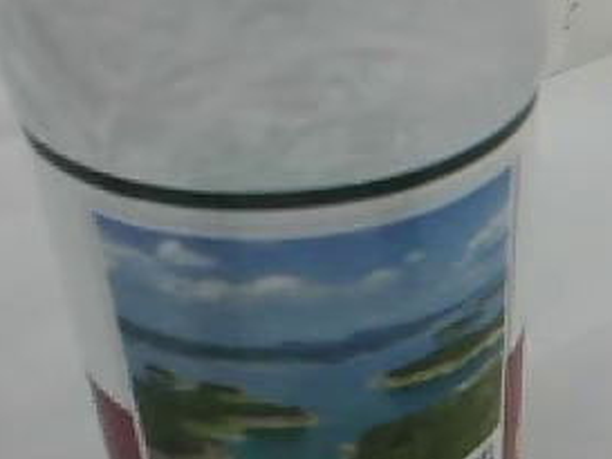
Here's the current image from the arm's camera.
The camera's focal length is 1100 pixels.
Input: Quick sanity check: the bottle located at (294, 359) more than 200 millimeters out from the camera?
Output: no
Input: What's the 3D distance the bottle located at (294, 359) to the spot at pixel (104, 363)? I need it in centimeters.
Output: Close to 2.8 centimeters.
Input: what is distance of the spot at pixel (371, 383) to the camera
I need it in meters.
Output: The depth is 0.127 meters.
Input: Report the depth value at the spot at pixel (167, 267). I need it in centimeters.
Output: Close to 12.1 centimeters.
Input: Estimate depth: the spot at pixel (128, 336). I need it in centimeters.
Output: Looks like 13.0 centimeters.
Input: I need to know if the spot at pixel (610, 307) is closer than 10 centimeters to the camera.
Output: no
